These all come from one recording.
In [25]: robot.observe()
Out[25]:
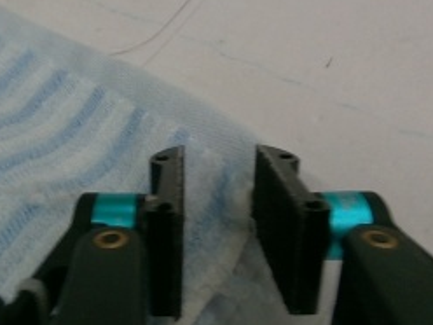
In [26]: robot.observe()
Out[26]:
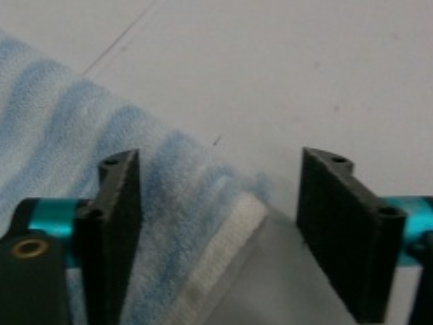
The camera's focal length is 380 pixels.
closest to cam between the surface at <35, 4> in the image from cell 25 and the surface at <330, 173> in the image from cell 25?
That would be the surface at <330, 173> in the image from cell 25.
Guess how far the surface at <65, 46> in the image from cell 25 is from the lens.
Around 137 millimeters.
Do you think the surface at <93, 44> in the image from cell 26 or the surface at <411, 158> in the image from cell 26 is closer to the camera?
That's the surface at <411, 158> in the image from cell 26.
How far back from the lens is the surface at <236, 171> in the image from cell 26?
119 millimeters, roughly.
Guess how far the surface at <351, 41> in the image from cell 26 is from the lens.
141 millimeters from the camera.
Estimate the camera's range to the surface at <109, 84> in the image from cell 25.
Close to 119 millimeters.
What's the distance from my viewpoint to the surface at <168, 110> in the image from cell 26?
It's roughly 131 millimeters from the lens.
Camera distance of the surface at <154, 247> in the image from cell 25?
I'd say 72 millimeters.
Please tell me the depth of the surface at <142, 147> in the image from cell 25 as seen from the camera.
Approximately 102 millimeters.
